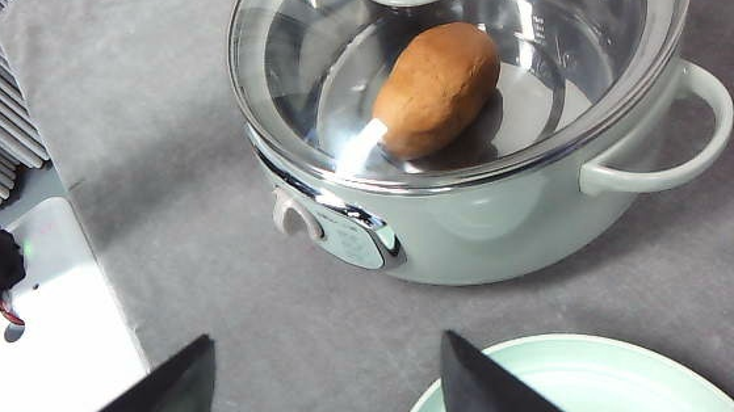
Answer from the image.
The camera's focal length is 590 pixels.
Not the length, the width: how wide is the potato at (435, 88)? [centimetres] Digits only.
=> 5.8
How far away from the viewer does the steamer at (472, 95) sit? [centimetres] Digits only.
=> 34.7
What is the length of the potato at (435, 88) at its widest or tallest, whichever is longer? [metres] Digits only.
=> 0.089
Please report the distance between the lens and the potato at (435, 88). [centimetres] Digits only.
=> 33.8
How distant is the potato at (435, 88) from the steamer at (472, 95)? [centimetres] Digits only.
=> 2.5
